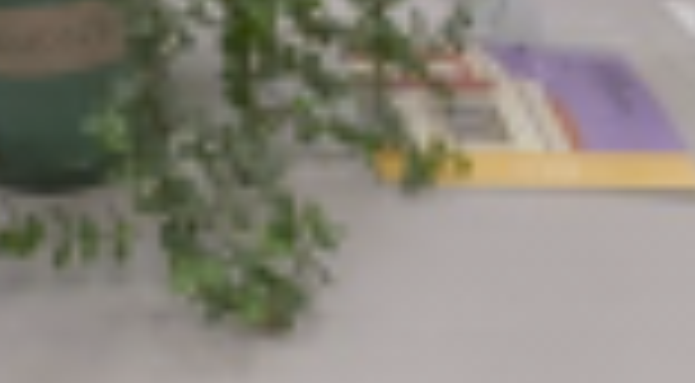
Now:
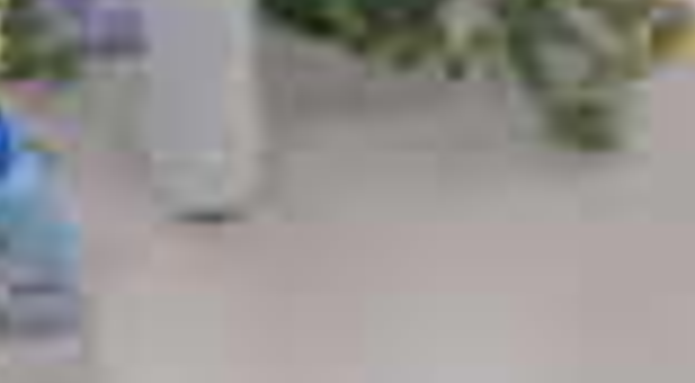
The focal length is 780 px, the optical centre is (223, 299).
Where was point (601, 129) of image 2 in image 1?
[266, 307]
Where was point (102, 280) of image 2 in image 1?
out of view
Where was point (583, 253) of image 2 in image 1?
out of view
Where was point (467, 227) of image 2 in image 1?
out of view
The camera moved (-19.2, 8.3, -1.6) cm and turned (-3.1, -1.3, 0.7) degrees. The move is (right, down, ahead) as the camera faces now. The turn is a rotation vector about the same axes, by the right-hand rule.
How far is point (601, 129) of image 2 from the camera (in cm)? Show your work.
Same point in image 1: (266, 307)
Lens distortion: too large to triangulate
Depth ≈ 41.3 cm
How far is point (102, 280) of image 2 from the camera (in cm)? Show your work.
Same point in image 1: out of view, so can't triangulate
Depth ≈ 36.9 cm
